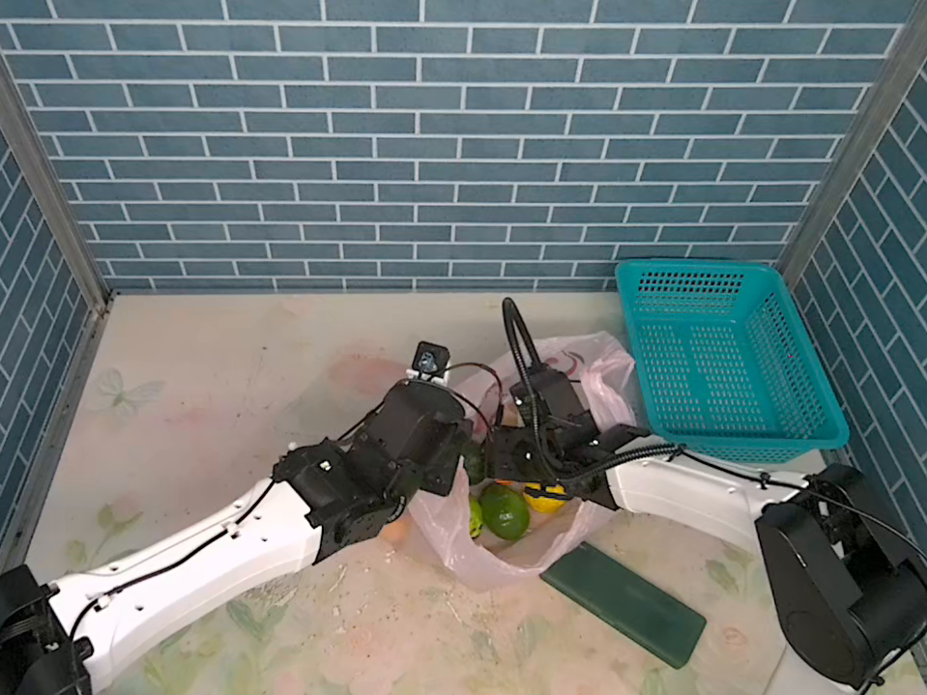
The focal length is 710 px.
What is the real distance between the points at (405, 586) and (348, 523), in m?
0.40
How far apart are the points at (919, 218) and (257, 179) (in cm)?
92.6
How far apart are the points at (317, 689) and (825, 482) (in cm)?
59.2
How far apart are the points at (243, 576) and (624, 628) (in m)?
0.55
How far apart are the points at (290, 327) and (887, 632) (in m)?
0.93
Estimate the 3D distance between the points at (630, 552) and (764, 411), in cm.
34.2
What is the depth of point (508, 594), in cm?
90.1
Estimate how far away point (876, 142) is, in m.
1.02
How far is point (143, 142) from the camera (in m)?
1.05
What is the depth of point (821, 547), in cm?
48.9
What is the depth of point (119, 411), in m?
1.08
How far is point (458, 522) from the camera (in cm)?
76.3
